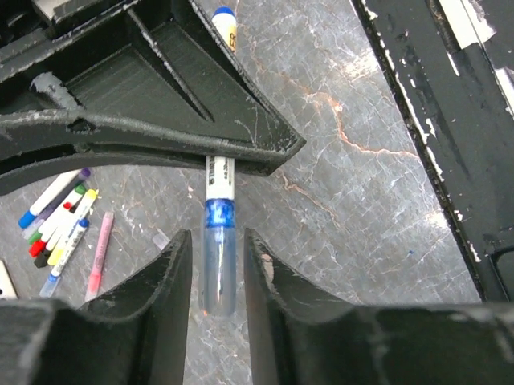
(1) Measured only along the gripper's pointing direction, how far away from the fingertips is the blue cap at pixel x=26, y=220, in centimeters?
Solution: approximately 18.6 cm
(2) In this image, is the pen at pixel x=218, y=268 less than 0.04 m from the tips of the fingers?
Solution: yes
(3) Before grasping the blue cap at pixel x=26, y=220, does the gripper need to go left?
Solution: yes
